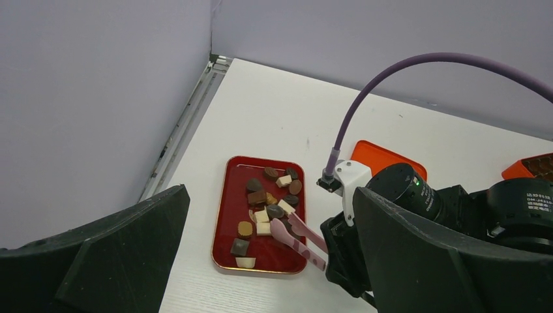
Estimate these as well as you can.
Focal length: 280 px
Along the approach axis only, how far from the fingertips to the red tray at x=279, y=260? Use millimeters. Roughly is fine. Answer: 97 mm
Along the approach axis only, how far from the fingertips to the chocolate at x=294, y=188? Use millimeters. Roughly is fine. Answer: 241 mm
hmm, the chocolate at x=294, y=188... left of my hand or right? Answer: right
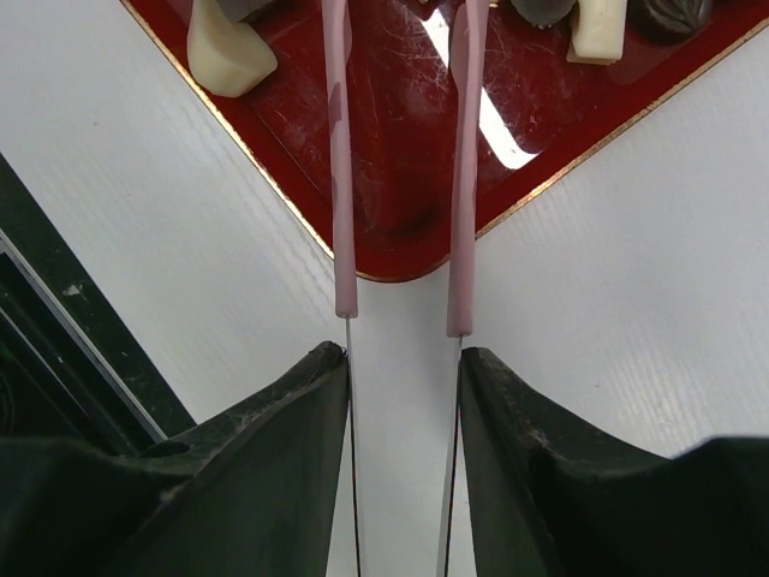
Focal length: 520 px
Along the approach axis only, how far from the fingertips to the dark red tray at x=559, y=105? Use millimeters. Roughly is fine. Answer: 94 mm
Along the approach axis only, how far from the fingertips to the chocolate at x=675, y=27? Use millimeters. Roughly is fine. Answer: 97 mm
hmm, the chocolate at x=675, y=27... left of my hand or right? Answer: right
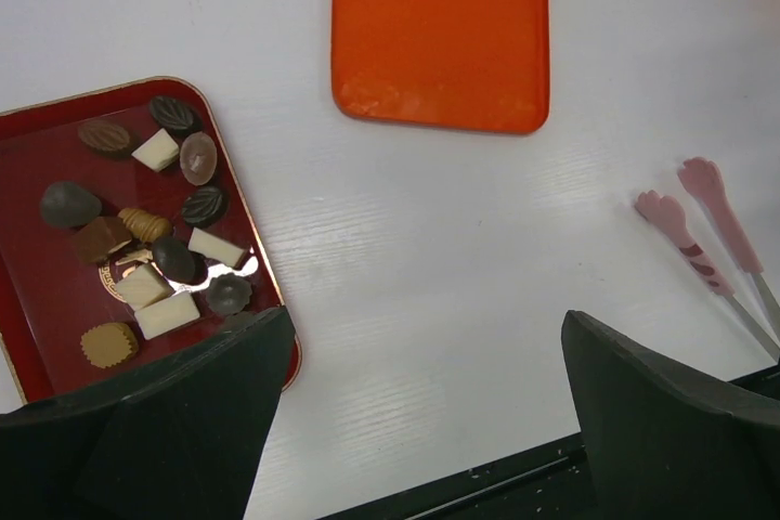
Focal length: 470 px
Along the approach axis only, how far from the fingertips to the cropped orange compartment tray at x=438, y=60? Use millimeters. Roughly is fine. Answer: 304 mm
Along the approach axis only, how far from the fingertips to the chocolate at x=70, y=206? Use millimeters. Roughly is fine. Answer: 137 mm
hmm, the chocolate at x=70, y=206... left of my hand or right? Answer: left
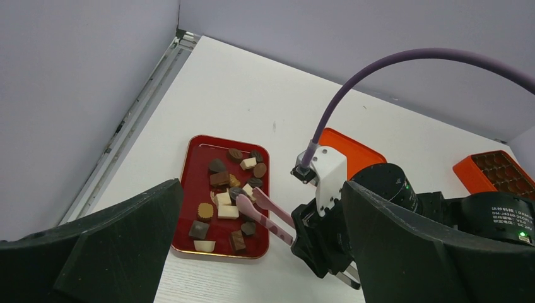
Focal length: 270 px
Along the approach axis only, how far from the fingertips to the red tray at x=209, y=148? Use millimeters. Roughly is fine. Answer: 286 mm
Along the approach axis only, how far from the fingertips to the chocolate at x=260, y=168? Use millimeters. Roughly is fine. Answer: 246 mm
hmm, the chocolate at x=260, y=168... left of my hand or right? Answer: left
